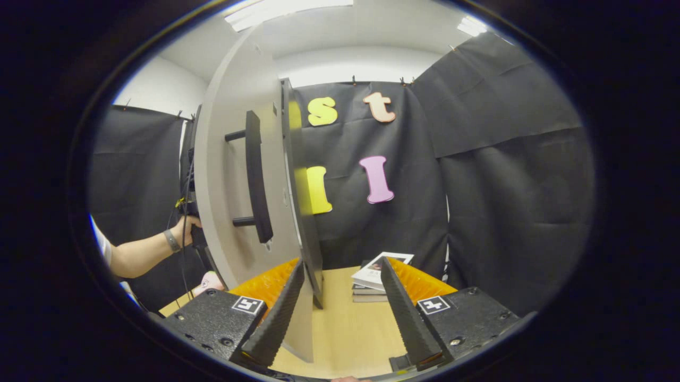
Compute the depth of the spot at (283, 214) in camera coordinates.
a) 347 mm b) 693 mm
-> a
I'm wondering how far the spot at (358, 292) is from the single open cabinet door near (234, 175).
a) 929 mm b) 605 mm
-> b
Need depth of the spot at (358, 292) from the camera.
a) 309 mm b) 534 mm
-> b
How far does the camera sit from the spot at (421, 86)?
a) 842 mm b) 528 mm
-> a
